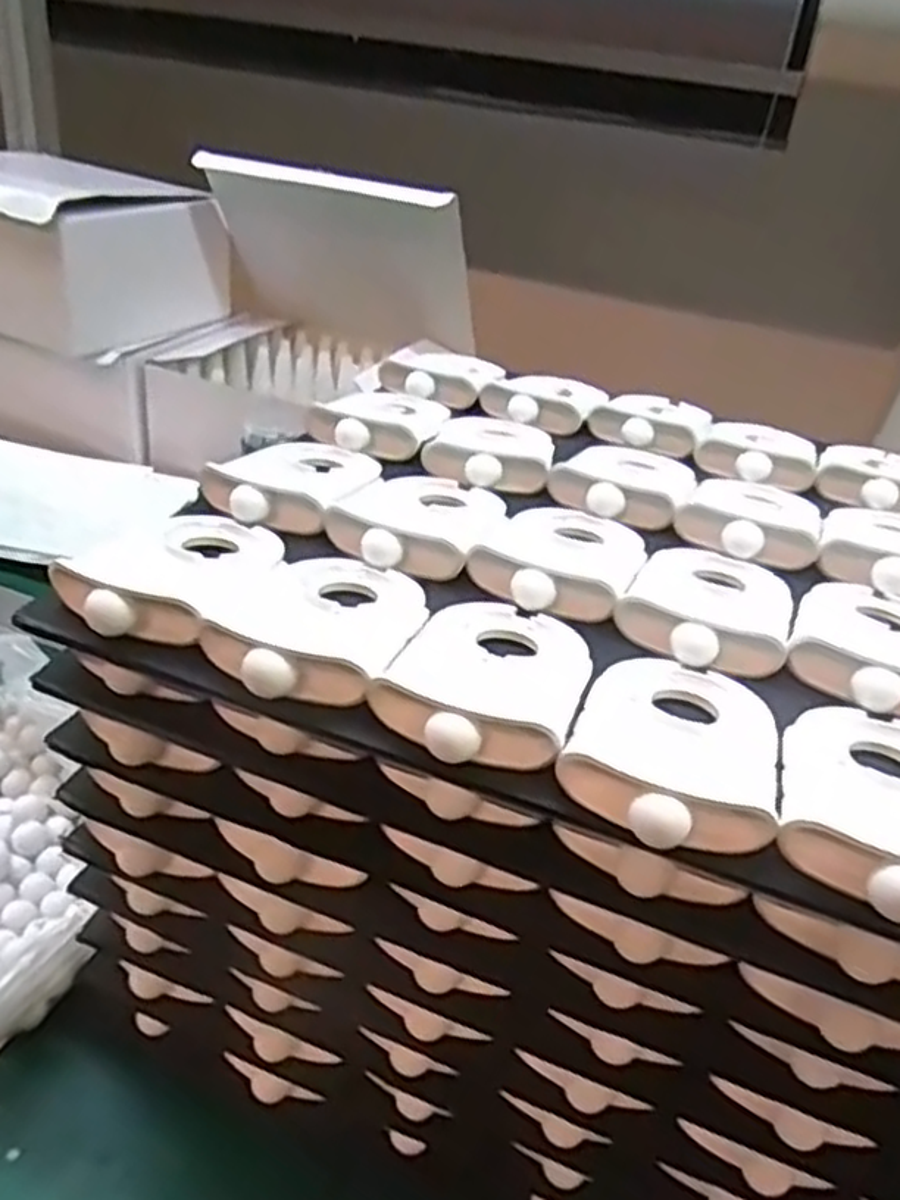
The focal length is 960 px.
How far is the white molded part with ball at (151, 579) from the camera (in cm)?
33.0
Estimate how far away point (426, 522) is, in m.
0.376
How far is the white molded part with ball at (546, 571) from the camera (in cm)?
37.1
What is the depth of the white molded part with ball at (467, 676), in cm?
29.8
